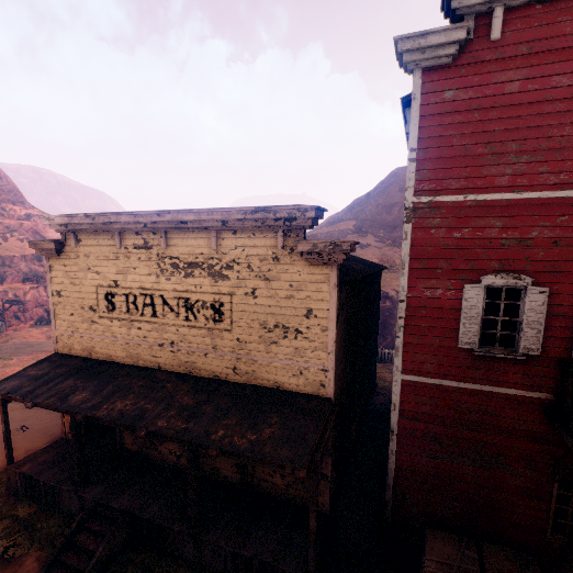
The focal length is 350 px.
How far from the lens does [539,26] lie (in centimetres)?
681

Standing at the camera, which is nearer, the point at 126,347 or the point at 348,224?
the point at 126,347

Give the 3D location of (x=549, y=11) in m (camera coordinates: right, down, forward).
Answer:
(4.73, -4.94, 6.76)

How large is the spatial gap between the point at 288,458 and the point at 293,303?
11.9 feet

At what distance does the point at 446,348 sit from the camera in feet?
25.6

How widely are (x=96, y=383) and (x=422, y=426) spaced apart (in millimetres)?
9009

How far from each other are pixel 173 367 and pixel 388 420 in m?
10.7

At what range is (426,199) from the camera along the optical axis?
769cm

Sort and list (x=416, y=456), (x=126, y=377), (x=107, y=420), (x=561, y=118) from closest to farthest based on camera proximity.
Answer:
(x=561, y=118)
(x=416, y=456)
(x=107, y=420)
(x=126, y=377)

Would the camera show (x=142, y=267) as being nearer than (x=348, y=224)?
Yes

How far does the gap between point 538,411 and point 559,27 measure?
7.25m

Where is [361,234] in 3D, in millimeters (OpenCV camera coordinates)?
(10149, -6957, 48346)

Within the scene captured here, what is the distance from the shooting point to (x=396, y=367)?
8.18 meters

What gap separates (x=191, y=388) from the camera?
9.54 meters

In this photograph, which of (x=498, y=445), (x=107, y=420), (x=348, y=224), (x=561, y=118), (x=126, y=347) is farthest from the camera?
(x=348, y=224)

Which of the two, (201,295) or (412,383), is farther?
(201,295)

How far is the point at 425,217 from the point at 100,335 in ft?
33.8

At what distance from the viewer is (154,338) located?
10.6m

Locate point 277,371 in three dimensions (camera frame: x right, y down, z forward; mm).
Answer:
(-253, 2269, 9190)

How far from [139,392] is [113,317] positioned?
9.61 ft

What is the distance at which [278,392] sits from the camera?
9063mm

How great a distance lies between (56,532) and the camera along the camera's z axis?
9.34 meters

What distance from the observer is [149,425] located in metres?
8.13
